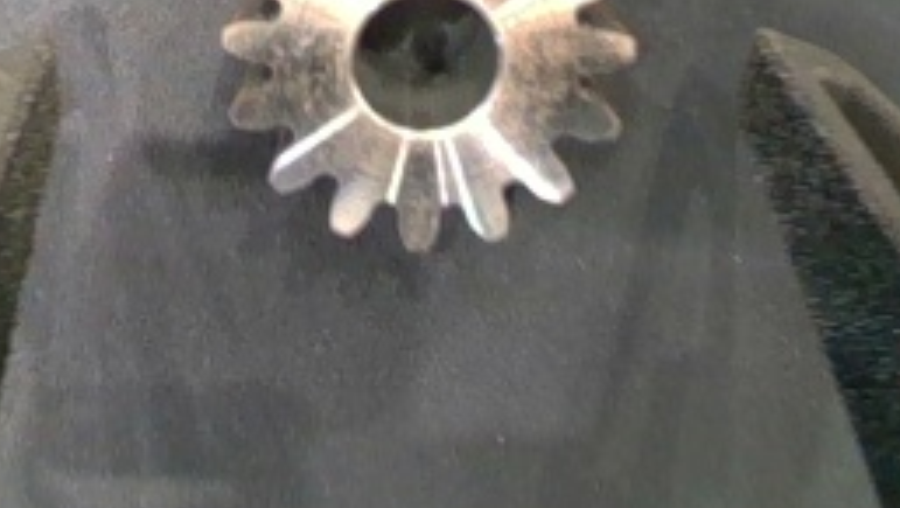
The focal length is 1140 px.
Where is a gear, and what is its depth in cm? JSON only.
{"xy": [425, 47], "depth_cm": 11.7}
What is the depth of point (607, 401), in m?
0.16
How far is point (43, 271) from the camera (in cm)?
15.9
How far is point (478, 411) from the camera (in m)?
0.16
